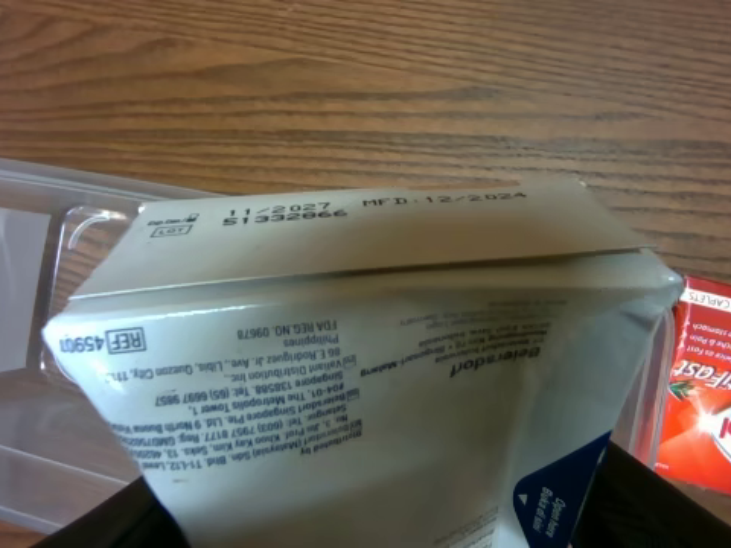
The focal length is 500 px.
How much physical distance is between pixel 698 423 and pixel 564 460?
0.613ft

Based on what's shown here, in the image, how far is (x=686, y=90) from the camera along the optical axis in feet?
0.758

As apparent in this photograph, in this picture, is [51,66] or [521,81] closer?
[521,81]

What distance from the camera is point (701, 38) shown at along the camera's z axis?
22.9cm

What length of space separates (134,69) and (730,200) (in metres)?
0.331

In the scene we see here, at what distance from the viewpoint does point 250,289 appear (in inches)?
2.04

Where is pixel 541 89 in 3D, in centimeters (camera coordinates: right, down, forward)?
(9.0, -9.5, 24.7)

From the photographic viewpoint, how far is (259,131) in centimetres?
28.0

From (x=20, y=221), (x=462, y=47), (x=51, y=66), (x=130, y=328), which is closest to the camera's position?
(x=130, y=328)

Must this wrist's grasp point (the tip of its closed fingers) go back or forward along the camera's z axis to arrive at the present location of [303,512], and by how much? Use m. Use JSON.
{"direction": "back", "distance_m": 0.033}

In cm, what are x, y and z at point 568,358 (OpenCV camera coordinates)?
(2.4, 1.0, 5.8)

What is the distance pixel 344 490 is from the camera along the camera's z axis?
62 mm

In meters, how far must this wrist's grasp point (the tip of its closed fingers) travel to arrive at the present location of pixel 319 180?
0.200

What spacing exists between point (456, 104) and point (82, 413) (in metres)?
0.278

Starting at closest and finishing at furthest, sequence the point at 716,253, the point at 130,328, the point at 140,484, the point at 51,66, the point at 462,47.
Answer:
1. the point at 130,328
2. the point at 140,484
3. the point at 716,253
4. the point at 462,47
5. the point at 51,66

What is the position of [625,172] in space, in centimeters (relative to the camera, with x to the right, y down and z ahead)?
(12.9, -5.0, 23.7)

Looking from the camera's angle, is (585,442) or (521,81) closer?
(585,442)

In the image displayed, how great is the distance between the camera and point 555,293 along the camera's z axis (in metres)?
0.055

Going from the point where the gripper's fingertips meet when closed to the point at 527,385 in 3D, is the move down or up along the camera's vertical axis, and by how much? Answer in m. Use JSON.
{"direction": "up", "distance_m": 0.021}

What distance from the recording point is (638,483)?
66 mm

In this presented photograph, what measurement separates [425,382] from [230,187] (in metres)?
0.249

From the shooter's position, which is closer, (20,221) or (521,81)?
(521,81)

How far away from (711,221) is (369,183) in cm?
17.2

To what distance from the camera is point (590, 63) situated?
0.791 ft

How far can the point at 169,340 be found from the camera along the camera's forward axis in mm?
50

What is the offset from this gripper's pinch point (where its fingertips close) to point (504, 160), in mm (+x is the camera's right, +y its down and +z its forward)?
(66, -93, 156)

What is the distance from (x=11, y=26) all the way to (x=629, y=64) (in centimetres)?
36.3
